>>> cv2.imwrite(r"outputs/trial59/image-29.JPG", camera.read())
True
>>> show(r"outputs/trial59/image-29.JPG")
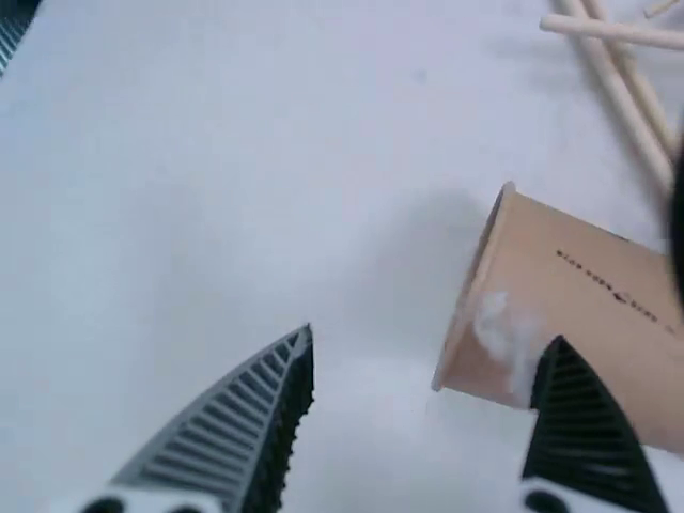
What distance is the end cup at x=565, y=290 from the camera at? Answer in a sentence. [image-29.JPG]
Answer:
The distance between the lens and the end cup at x=565, y=290 is 130 millimeters.
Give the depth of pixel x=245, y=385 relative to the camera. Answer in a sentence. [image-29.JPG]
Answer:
Pixel x=245, y=385 has a depth from the camera of 105 millimeters.
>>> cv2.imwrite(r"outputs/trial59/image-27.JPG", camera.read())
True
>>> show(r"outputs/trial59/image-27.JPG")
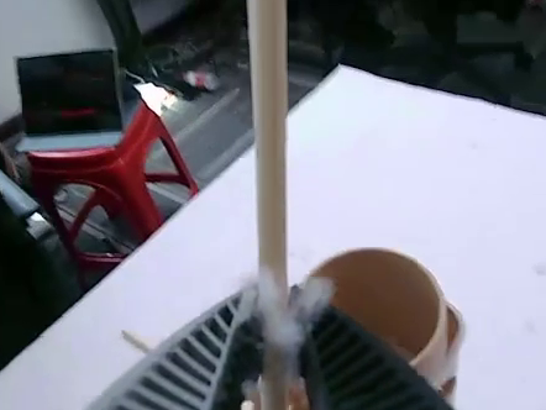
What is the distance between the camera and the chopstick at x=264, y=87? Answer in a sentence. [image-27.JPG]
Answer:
The distance between the lens and the chopstick at x=264, y=87 is 103 millimeters.
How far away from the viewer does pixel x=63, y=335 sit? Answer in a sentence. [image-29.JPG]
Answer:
Pixel x=63, y=335 has a depth from the camera of 297 millimeters.
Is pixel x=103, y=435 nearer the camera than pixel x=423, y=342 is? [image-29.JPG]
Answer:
No
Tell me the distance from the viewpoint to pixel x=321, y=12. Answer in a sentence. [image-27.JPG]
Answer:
By my estimate, pixel x=321, y=12 is 1861 millimeters from the camera.
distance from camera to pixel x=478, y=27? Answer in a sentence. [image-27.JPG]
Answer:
The distance from the camera to pixel x=478, y=27 is 2243 millimeters.
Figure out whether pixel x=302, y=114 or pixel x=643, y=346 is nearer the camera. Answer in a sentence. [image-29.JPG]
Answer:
When pixel x=643, y=346 and pixel x=302, y=114 are compared by distance to the camera, the closer is pixel x=643, y=346.
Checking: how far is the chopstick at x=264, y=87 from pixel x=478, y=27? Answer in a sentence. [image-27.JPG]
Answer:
The segment joining the chopstick at x=264, y=87 and pixel x=478, y=27 has a length of 2405 millimeters.
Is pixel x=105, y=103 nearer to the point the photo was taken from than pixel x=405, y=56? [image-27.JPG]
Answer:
Yes
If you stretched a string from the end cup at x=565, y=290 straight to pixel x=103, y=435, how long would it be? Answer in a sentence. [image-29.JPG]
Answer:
Taking depth into account, the end cup at x=565, y=290 and pixel x=103, y=435 are 289 millimeters apart.
